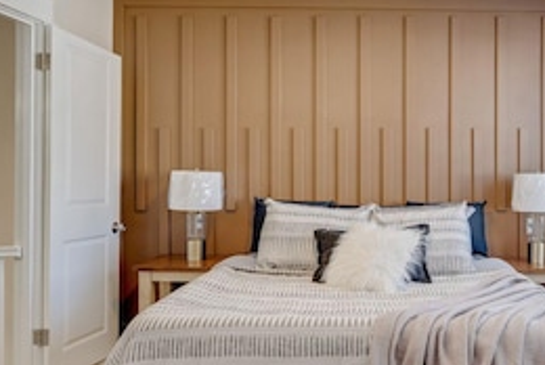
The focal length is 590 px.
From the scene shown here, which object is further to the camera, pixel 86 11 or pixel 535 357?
pixel 86 11

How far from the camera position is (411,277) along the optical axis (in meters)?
2.83

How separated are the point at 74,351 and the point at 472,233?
2.44m

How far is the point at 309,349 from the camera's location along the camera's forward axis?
1.93 m

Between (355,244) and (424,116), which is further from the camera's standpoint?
(424,116)

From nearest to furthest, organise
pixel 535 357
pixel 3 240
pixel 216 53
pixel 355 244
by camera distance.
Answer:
pixel 535 357, pixel 355 244, pixel 3 240, pixel 216 53

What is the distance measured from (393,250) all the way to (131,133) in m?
2.25

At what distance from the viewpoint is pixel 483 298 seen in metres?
2.02

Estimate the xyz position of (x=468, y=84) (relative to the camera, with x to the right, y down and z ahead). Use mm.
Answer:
(1363, -672, 3891)

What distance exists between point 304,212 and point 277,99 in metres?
1.01

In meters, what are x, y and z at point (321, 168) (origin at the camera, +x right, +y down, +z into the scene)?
(0.36, -0.09, 4.06)

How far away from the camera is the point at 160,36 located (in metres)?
4.26

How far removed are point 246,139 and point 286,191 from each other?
453 millimetres

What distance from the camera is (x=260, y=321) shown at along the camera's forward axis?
6.59ft

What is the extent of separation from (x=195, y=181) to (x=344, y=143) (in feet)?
3.34

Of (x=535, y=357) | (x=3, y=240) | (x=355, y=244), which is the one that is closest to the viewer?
(x=535, y=357)

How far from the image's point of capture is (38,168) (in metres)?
3.40

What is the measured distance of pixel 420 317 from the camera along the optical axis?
1854mm

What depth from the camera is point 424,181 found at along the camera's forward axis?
395 cm

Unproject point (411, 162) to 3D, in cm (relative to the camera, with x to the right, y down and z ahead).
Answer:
(98, -14, 396)

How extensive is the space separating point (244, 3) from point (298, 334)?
2.79 m

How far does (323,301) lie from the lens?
2373 millimetres

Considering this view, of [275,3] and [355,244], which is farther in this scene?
[275,3]
